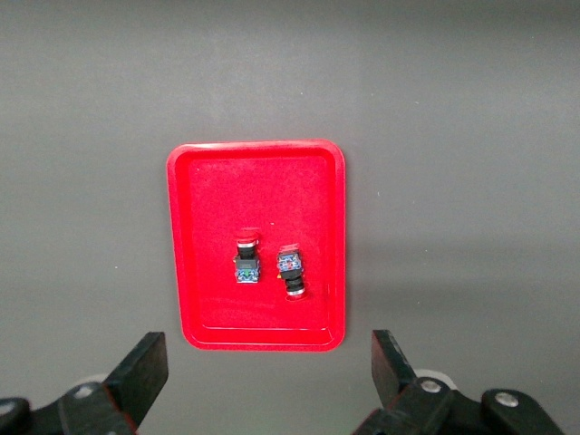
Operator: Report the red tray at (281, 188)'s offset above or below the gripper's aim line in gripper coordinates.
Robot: up by 0.080 meters
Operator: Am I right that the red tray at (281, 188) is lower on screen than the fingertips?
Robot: no
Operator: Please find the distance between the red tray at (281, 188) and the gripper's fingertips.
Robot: 0.400 meters
